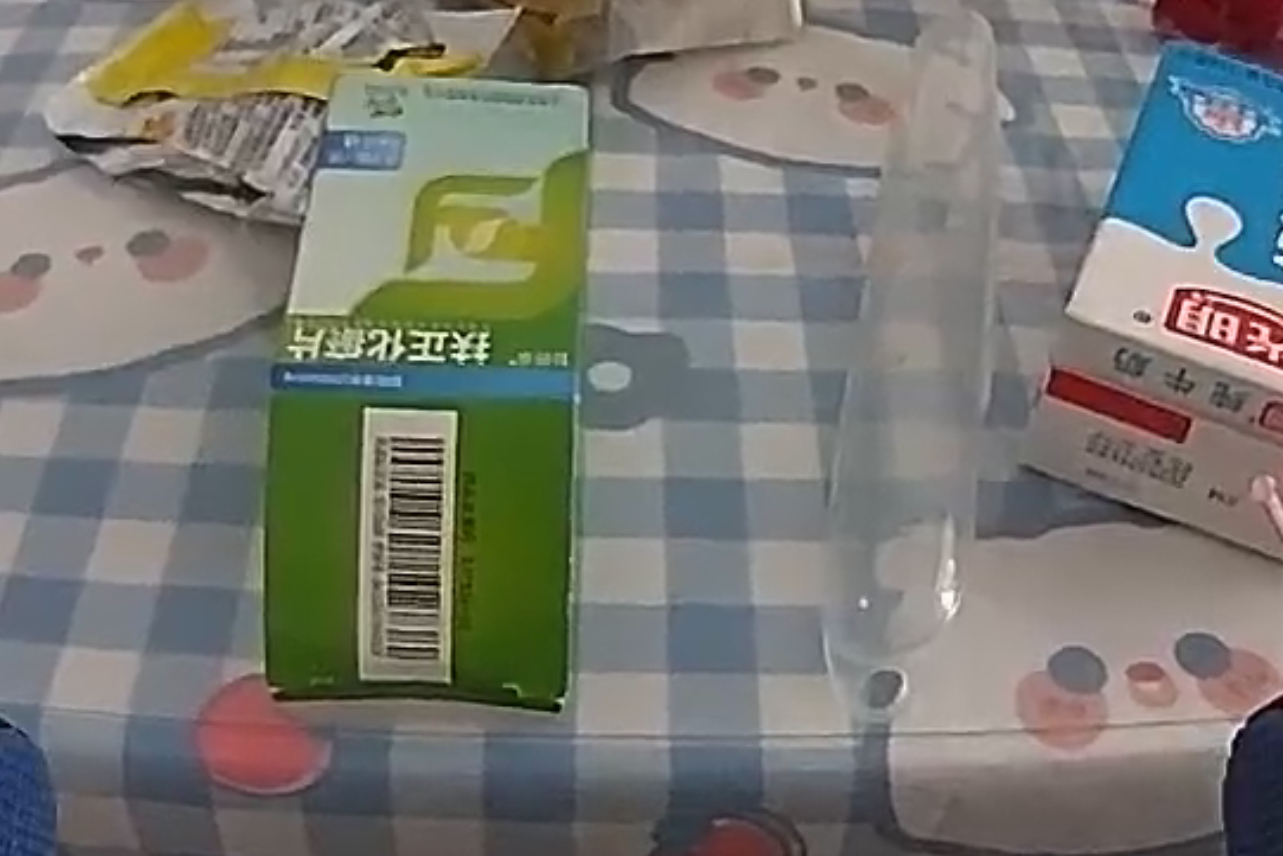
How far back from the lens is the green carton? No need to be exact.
23 centimetres
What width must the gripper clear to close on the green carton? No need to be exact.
5 centimetres
